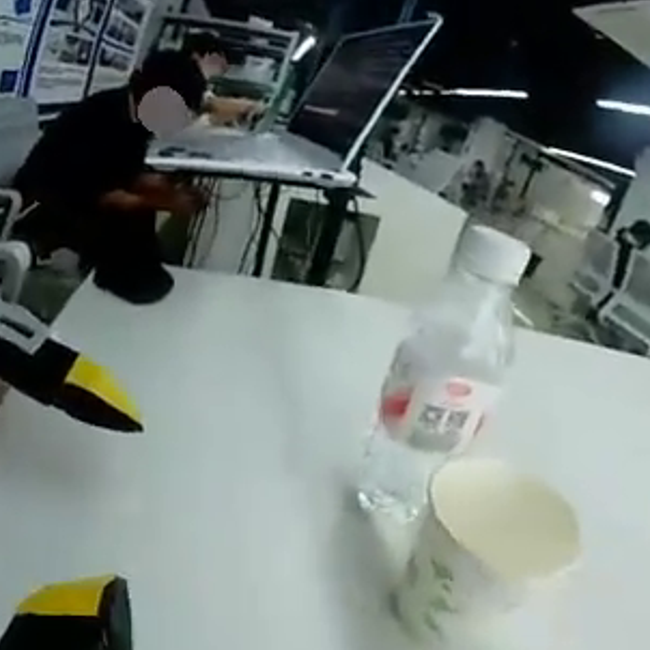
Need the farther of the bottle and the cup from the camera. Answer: The farther one is the bottle.
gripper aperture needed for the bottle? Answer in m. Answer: About 0.055 meters across.
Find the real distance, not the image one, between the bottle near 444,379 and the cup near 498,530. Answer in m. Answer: My estimate is 0.076 meters.
